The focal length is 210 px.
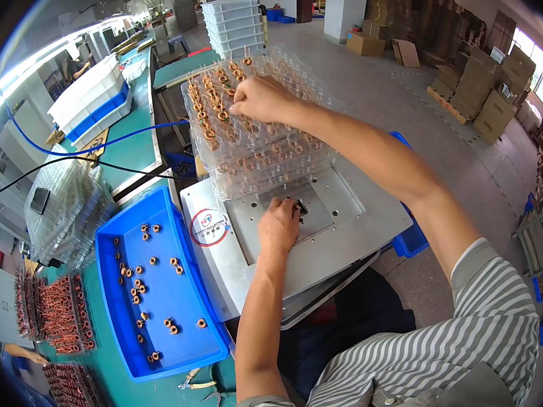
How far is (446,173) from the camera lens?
1225mm

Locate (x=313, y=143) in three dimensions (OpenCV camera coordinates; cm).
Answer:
(9.0, -12.9, 42.8)

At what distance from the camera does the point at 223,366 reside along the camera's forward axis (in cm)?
34.7

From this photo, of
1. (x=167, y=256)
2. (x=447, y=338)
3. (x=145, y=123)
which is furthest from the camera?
(x=145, y=123)

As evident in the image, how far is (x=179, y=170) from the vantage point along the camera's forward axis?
5.019ft

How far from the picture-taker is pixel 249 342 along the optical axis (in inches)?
11.69

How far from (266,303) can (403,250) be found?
1.338 ft

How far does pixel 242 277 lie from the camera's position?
0.41m

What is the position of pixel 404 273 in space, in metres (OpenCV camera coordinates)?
(0.803, 0.422, 1.022)

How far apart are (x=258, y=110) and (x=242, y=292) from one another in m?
0.34

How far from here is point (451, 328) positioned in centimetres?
13.6

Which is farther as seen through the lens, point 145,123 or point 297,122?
point 145,123

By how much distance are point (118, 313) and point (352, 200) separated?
2.179 feet

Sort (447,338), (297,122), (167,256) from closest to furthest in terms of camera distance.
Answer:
(447,338) → (297,122) → (167,256)

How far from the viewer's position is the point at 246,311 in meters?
0.34

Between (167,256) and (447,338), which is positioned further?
(167,256)

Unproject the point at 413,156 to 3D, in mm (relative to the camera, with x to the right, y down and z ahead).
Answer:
(184, -65, 223)

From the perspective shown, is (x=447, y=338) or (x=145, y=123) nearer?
(x=447, y=338)

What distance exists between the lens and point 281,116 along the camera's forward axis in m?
0.27

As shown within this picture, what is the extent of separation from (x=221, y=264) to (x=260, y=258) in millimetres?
98

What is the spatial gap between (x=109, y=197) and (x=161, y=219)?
0.24 metres

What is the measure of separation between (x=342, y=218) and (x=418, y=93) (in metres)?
2.57

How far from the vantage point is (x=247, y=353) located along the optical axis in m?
0.28
